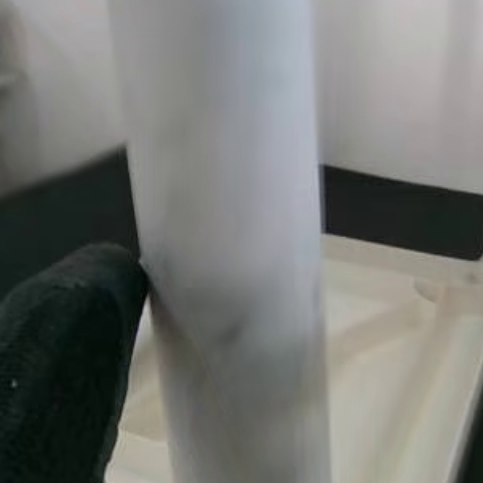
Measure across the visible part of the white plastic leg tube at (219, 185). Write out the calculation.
True span ≈ 2.6 cm
Opposite edges: (135, 189), (317, 182)
Span in pixels = √((317 − 135)² + (189 − 182)²) = 182 px
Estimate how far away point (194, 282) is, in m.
0.090
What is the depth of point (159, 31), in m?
0.081
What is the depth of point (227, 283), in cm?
9.0
